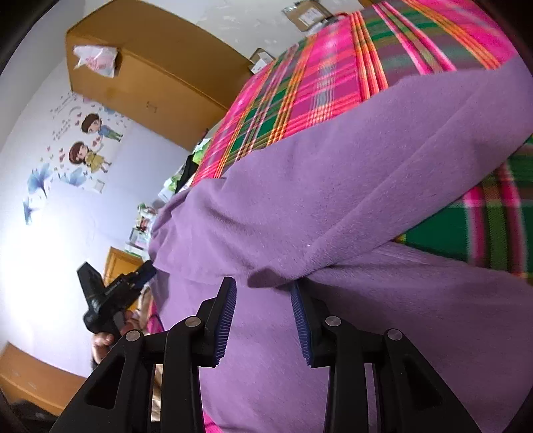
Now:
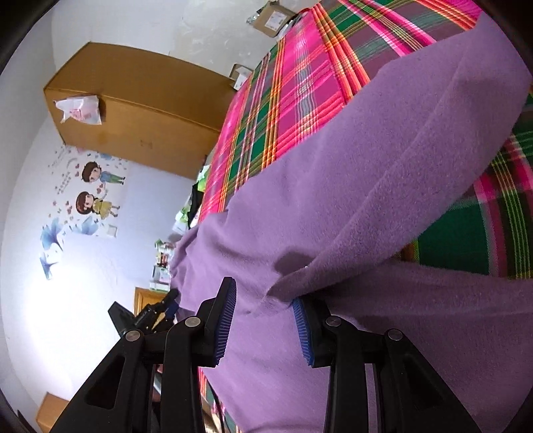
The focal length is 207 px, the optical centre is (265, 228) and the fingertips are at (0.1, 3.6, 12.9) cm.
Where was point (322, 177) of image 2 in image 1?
[329, 161]
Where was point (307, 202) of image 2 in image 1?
[310, 180]
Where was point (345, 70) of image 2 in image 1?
[368, 75]
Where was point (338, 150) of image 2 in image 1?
[348, 141]
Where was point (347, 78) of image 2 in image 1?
[368, 82]
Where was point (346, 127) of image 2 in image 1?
[358, 122]
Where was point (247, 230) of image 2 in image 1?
[244, 198]
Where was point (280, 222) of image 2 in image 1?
[280, 195]
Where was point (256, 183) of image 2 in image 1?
[261, 156]
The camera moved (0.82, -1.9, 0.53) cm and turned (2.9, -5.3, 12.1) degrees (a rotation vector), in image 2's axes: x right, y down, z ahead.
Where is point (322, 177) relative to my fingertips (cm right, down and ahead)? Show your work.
Match in image 1: (329, 161)
Lens distortion: too large to triangulate
Estimated depth ≈ 12.3 cm
Right of the camera ≈ 3.5 cm
Down from the camera ≈ -3.2 cm
From the fingertips = (right, down, depth) − fingertips = (3.5, -3.2, 12.3) − (0.1, 3.6, 12.9) = (3.4, -6.8, -0.6) cm
If I closed now, would that point be between the fingertips? no
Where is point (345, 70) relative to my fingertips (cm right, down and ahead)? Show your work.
Match in image 1: (368, 75)
Lens distortion: too large to triangulate
Estimated depth ≈ 14.6 cm
Right of the camera ≈ 7.8 cm
Down from the camera ≈ -15.4 cm
From the fingertips = (right, down, depth) − fingertips = (7.8, -15.4, 14.6) − (0.1, 3.6, 12.9) = (7.7, -19.0, 1.7) cm
If I closed now, would that point be between the fingertips? no
